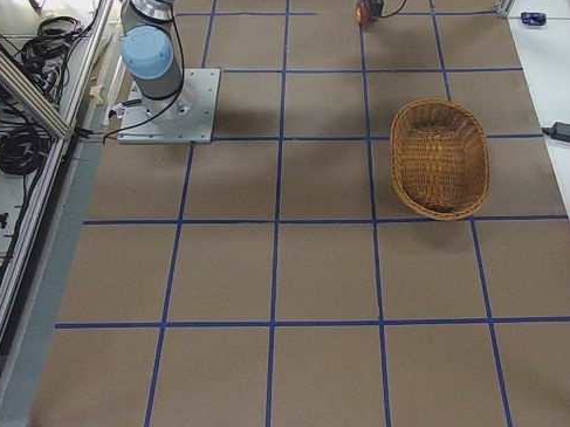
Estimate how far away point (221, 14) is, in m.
1.421
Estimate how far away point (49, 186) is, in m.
1.875
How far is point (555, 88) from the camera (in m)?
1.359
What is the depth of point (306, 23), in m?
1.398
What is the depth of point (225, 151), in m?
1.161
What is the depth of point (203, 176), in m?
1.125
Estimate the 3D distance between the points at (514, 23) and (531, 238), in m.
0.819
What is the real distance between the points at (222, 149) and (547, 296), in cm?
86.5
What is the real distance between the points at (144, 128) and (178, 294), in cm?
46.8
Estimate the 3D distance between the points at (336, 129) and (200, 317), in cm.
58.3
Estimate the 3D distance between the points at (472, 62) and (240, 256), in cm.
88.3
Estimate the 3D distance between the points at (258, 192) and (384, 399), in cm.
54.6
